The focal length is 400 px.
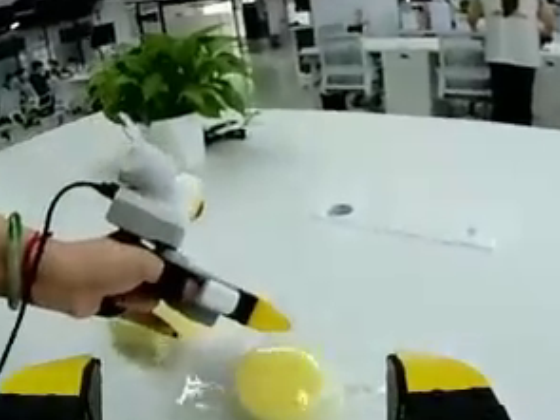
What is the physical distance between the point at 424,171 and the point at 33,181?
1.04 metres

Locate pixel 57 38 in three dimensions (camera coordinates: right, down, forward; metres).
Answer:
(-3.410, -2.636, 5.110)

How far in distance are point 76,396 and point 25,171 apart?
1314mm

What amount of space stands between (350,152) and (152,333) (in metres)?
0.60

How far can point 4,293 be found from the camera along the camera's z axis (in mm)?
243

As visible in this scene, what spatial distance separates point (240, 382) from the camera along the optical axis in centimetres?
30.8

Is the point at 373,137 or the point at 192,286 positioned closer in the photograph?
the point at 192,286

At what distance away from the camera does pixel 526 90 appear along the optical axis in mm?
2334

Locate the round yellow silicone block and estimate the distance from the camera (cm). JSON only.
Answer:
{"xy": [280, 384], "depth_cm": 30.0}

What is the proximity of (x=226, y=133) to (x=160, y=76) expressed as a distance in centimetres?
32.8

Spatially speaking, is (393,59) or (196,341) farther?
(393,59)

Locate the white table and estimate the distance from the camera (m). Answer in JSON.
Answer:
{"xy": [545, 289], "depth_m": 0.392}

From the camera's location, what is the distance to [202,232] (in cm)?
63.4

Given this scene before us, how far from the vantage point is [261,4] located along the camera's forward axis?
17.580 feet

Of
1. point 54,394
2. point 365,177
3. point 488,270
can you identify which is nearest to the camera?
point 54,394

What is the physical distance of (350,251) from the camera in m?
0.53

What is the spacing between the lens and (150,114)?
821 millimetres

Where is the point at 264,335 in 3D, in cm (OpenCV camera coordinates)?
(-1.4, 13.3, 41.1)

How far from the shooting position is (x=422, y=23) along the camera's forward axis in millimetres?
5115
